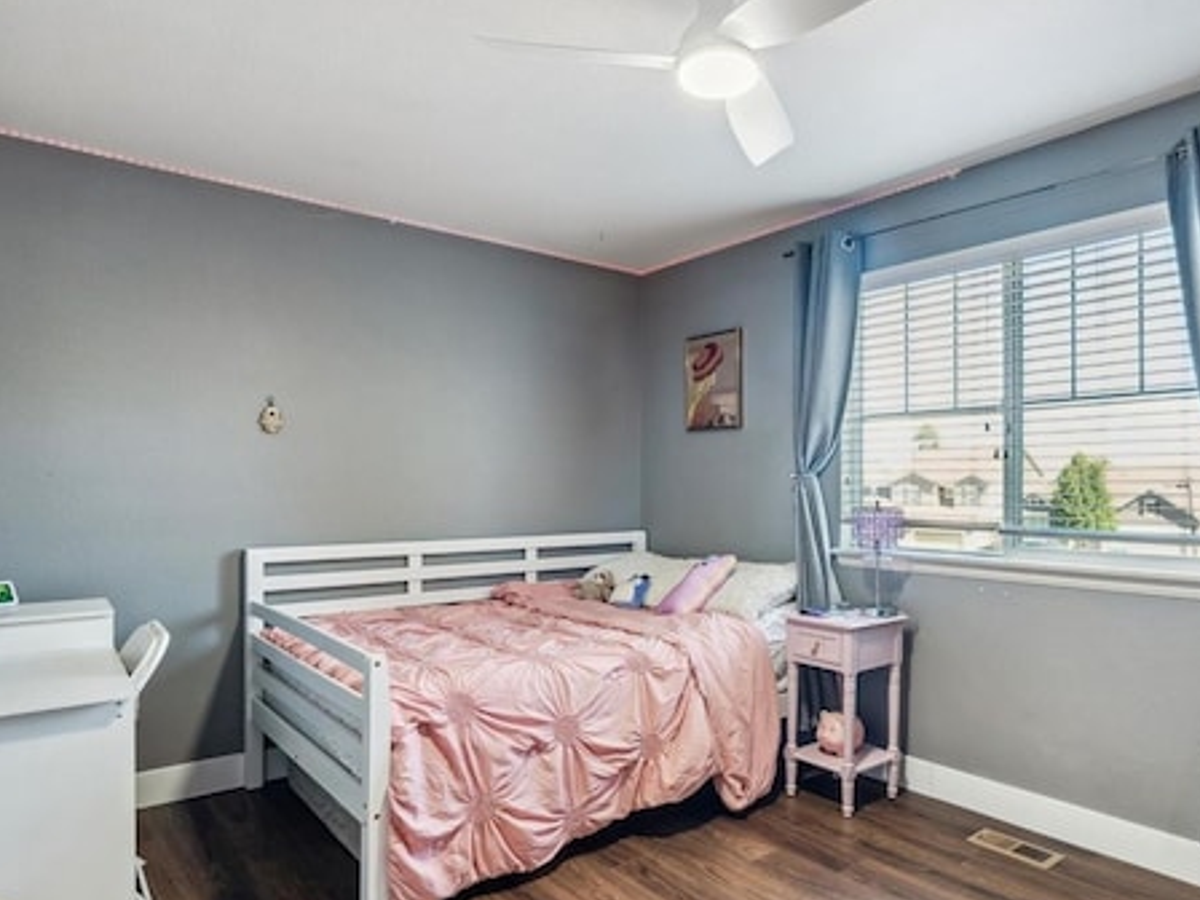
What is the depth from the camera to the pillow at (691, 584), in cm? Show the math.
Edge pixels: (670, 614), (730, 554)
Actual span across the view ≈ 38.0 cm
Apparent span = sqrt((730 - 670)^2 + (614 - 554)^2) = 85 px
Focal length ≈ 830 px
Distance = focal length * actual span / apparent span = 830 * 38.0 / 85 = 371.1 cm
